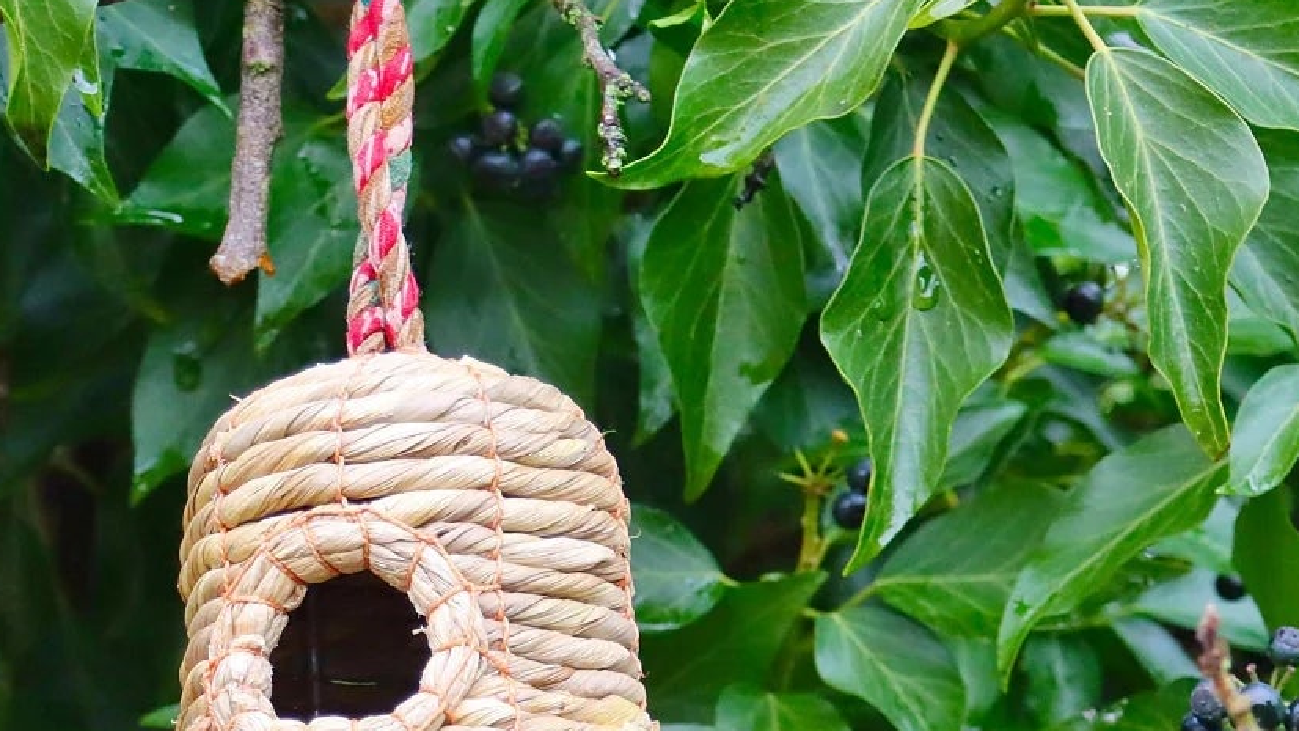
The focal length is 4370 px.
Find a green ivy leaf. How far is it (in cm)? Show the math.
Location: (1178, 213)
Edge pixels: (1155, 57), (1216, 453)
Span in the image = sqrt((1216 - 1155)^2 + (453 - 57)^2) = 401 px
Physical span ≈ 6.6 cm
Distance = focal length * physical span / span in the image = 4370 * 6.6 / 401 = 71.9 cm
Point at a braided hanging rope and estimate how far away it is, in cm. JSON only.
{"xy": [373, 33], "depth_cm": 69.8}
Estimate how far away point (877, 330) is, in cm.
74.8
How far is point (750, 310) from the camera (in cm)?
81.5
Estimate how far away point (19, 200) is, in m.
0.927
